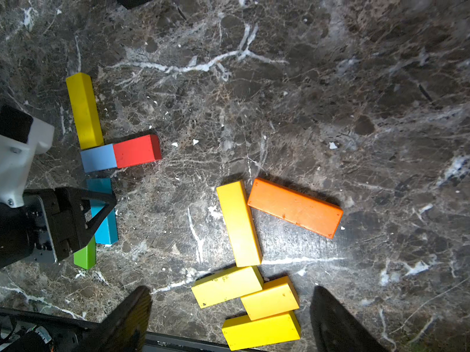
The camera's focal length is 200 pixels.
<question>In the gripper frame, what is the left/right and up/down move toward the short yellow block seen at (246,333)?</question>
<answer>Right by 1.9 cm and down by 16.8 cm</answer>
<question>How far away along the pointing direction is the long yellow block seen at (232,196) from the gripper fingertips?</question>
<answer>12.2 cm</answer>
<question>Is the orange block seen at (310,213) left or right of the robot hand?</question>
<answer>Right</answer>
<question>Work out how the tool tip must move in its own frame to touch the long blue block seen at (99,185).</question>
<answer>Left by 18.4 cm, down by 4.2 cm and forward by 18.1 cm</answer>
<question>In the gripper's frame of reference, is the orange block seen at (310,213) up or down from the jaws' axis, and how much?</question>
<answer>Down by 2.6 cm</answer>
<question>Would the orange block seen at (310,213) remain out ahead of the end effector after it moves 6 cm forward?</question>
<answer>Yes</answer>
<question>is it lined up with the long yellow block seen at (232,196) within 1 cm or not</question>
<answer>No</answer>
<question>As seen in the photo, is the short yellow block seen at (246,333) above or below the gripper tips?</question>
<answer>Below</answer>
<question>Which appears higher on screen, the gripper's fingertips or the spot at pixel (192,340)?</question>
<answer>The gripper's fingertips</answer>
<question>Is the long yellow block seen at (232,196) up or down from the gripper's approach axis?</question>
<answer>Down</answer>
